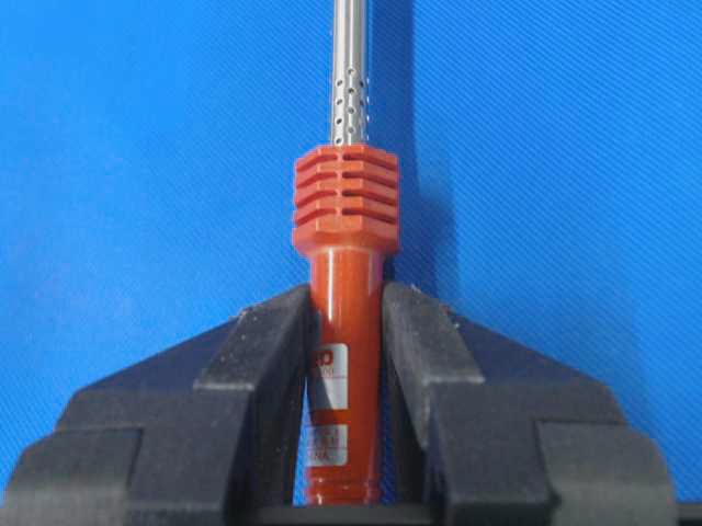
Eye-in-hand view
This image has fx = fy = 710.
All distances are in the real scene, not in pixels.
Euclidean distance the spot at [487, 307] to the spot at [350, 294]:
1.2 inches
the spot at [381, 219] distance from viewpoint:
6.0 inches
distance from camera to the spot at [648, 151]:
6.1 inches
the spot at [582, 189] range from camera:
6.1 inches
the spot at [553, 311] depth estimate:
5.9 inches
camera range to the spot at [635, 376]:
5.5 inches
